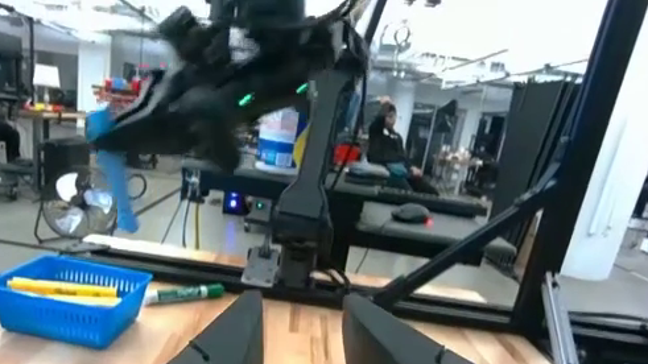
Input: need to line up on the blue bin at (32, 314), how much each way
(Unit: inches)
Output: left by 10.5 inches, down by 7.1 inches
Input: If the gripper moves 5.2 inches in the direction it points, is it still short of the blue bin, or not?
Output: yes
